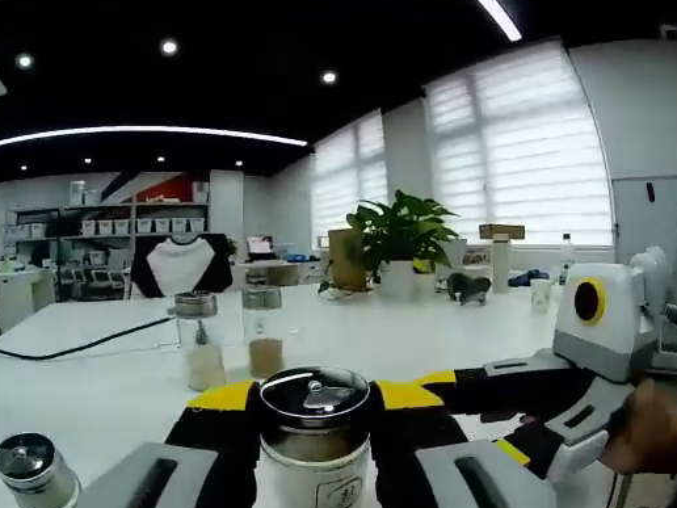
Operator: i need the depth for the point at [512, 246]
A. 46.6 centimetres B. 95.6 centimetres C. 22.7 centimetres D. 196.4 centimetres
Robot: D
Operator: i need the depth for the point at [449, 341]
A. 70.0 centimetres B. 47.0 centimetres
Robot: B
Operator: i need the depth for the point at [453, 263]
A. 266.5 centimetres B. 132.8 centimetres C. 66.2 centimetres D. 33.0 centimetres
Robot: B
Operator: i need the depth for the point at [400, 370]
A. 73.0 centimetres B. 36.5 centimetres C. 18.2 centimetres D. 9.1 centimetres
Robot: B
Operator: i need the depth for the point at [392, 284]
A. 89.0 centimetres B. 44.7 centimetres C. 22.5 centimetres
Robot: A
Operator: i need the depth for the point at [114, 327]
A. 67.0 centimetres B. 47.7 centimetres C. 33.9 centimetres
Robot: B
